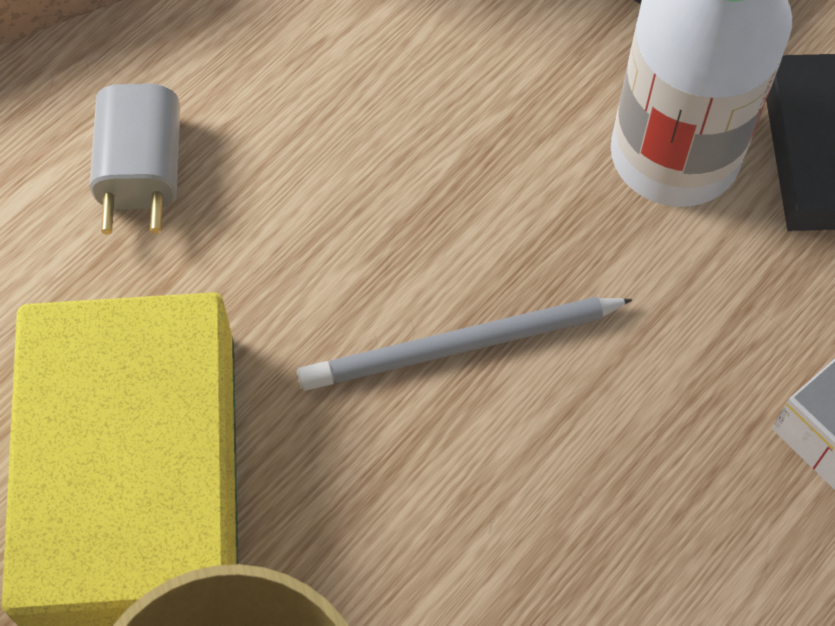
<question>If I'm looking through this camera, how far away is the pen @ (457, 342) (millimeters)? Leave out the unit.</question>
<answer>568</answer>
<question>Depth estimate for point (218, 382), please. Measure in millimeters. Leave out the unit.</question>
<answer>527</answer>
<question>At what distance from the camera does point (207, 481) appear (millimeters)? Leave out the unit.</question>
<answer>511</answer>
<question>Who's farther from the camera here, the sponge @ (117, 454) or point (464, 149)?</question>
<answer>point (464, 149)</answer>
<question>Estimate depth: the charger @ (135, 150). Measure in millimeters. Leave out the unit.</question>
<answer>584</answer>
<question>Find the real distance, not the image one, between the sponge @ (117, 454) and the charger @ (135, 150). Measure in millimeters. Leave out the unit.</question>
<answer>132</answer>
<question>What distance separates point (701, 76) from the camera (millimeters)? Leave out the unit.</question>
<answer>524</answer>
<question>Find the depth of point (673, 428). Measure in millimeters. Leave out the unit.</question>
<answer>562</answer>
